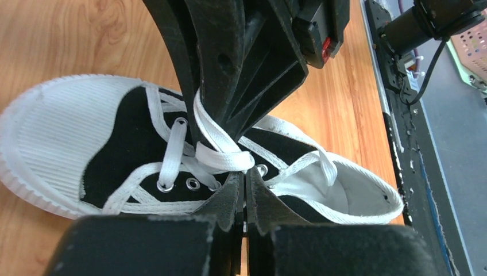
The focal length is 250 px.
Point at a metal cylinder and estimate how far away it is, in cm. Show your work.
Pixel: (405, 34)
Edges: (395, 19), (412, 48)
Size in the image = √((412 − 395)² + (48 − 19)²) = 34 px
Physical size ≈ 5.9 cm
Depth = focal length × physical size / size in the image = 250 × 5.9 / 34 = 43.4 cm
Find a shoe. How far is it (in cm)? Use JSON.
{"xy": [100, 156], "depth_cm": 12.9}
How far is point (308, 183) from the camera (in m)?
0.181
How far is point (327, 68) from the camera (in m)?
0.336
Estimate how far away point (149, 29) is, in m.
0.214
